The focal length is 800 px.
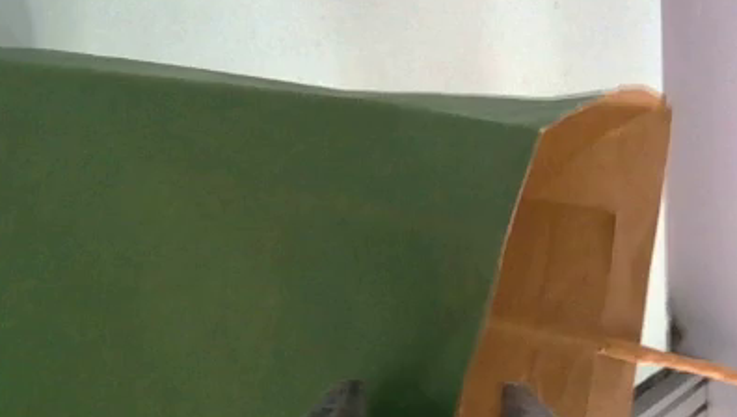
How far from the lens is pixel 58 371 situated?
0.206 m

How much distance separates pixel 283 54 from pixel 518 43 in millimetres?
194

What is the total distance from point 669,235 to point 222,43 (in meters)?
0.541

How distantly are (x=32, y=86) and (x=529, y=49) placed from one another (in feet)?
1.365

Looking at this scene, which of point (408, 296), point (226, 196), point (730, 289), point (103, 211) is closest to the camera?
point (408, 296)

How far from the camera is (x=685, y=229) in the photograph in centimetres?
77.5

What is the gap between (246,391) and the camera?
0.549 ft

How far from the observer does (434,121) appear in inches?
6.03

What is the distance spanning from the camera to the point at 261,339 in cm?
16.5

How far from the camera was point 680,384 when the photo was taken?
763 mm

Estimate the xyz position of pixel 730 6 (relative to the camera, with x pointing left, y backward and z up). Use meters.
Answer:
(-0.317, -0.696, 0.176)

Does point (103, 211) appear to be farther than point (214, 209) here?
Yes

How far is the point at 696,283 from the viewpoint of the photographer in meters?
0.778

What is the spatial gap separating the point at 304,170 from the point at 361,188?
0.045 feet

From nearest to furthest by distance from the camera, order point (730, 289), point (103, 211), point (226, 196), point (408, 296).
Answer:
point (408, 296), point (226, 196), point (103, 211), point (730, 289)

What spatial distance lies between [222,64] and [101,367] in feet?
0.824

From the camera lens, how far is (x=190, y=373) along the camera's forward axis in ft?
0.582

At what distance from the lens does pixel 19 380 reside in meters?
0.216

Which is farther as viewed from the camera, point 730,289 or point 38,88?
point 730,289

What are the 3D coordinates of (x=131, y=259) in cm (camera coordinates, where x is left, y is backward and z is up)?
(5.4, -18.9, -1.2)

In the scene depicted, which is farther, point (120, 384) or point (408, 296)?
point (120, 384)

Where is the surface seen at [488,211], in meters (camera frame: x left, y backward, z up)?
(-0.022, -0.143, -0.001)

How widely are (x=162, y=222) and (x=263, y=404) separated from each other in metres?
0.048
